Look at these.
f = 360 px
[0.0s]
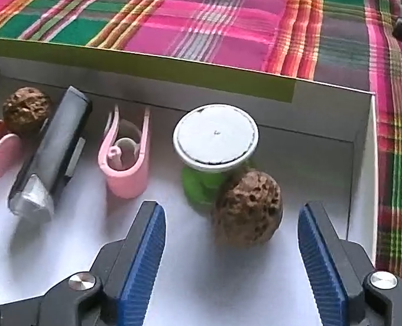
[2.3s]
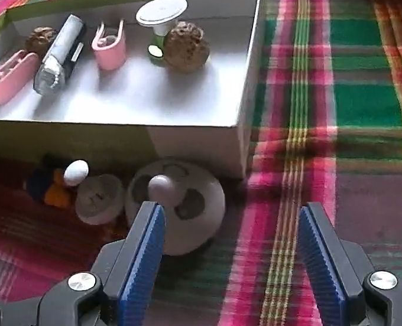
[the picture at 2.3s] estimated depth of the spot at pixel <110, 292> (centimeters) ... 7.7
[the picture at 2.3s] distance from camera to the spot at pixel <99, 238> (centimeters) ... 16.3
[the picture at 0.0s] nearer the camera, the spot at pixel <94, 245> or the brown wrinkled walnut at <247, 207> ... brown wrinkled walnut at <247, 207>
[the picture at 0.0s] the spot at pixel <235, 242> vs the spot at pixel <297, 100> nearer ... spot at pixel <235, 242>
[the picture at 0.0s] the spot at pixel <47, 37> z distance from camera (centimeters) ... 25.8
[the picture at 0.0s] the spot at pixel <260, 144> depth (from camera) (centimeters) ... 18.1
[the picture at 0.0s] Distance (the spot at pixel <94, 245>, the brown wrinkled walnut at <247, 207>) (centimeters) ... 7.0
